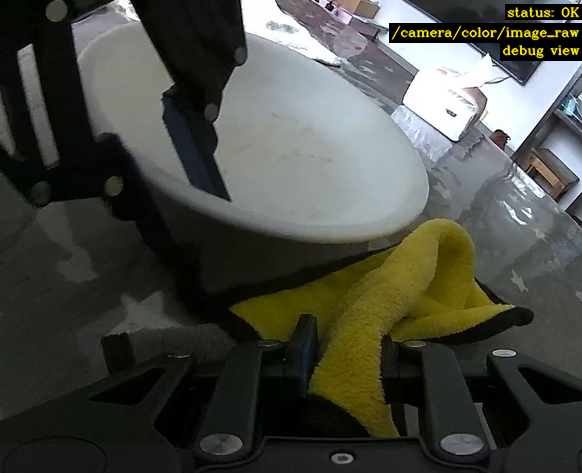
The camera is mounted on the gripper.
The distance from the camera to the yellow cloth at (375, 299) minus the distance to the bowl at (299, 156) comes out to -0.115 meters.
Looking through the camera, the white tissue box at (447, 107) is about 0.470 meters away.
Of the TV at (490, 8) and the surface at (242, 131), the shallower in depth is the surface at (242, 131).
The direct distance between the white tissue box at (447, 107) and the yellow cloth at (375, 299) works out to 0.412 meters.
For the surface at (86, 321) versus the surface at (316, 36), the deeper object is the surface at (316, 36).
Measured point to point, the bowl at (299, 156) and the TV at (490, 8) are 2.470 meters apart.
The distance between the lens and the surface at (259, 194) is 0.222 meters.
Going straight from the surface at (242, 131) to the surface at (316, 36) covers 0.397 meters.
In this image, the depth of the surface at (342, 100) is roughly 0.278 meters.
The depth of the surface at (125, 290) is 0.165 meters.
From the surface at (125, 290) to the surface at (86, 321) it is 0.023 meters.
